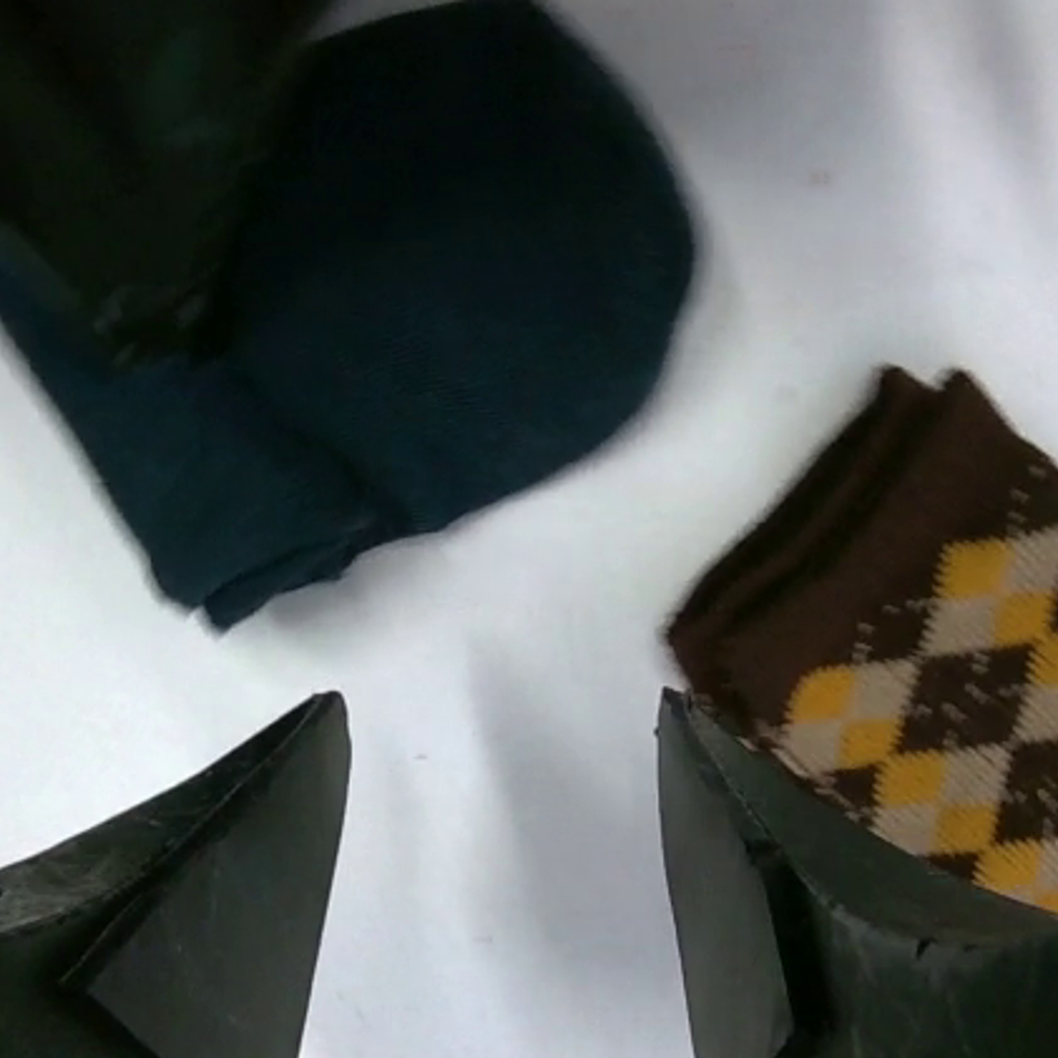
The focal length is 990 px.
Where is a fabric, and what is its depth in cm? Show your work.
Position in the image: (458, 275)
Edges: (61, 411), (657, 142)
Size in the image = √((657 − 61)² + (411 − 142)²) = 654 px
Physical size ≈ 11.7 cm
Depth = focal length × physical size / size in the image = 990 × 11.7 / 654 = 17.7 cm
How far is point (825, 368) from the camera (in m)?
0.191
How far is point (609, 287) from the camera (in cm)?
17.5
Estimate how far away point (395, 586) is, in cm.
20.3
